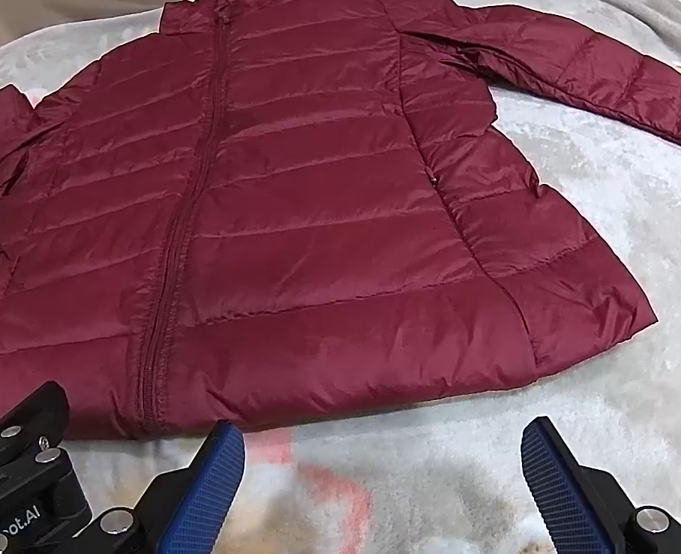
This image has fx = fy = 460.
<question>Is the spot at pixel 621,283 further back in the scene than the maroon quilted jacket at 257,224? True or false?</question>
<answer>false</answer>
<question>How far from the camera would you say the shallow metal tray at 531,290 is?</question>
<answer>I can't answer that: there isn't a shallow metal tray in the photo.</answer>
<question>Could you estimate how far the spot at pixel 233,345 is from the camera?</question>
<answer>about 9.6 inches</answer>
